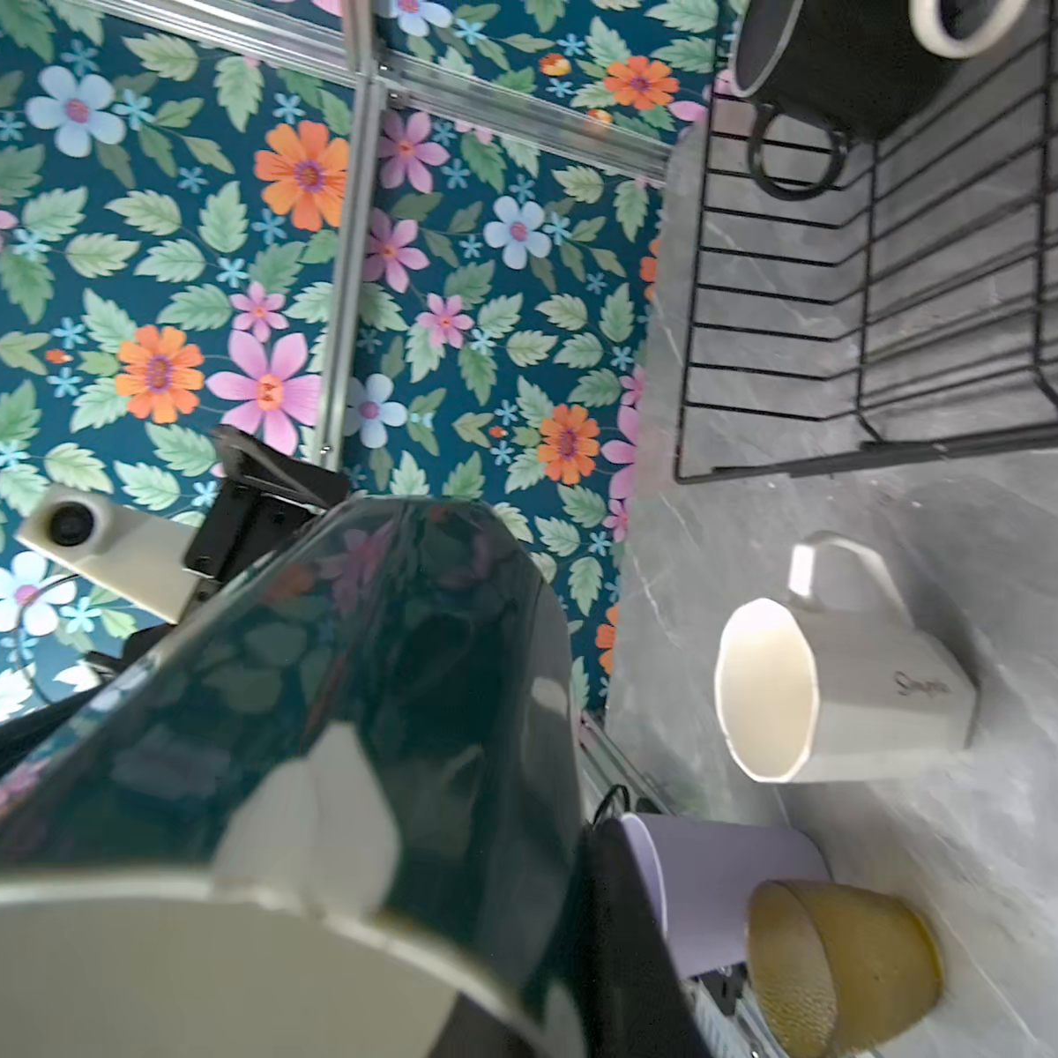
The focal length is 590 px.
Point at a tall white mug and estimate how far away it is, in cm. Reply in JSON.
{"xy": [845, 696], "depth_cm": 26.5}
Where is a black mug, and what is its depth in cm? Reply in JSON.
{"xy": [834, 63], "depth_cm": 33.1}
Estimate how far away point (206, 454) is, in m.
0.715
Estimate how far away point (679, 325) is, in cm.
69.1
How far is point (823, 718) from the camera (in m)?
0.261
